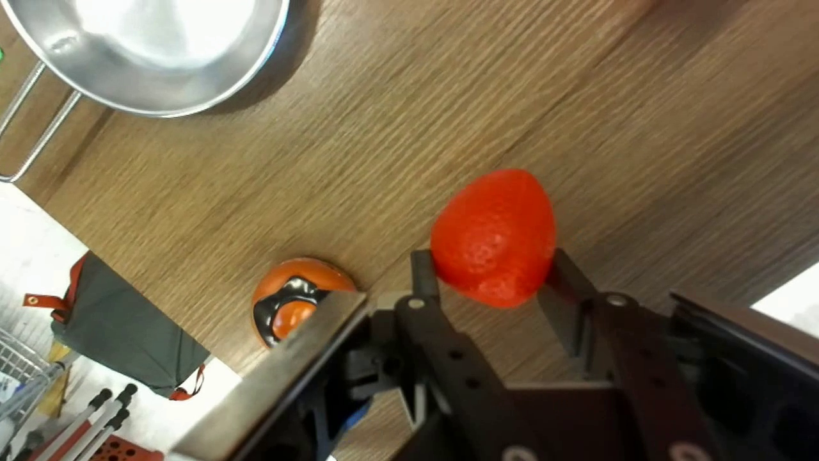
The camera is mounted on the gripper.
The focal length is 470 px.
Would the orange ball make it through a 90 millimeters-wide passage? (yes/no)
yes
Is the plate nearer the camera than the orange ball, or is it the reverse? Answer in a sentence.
Pretty sure it's the orange ball.
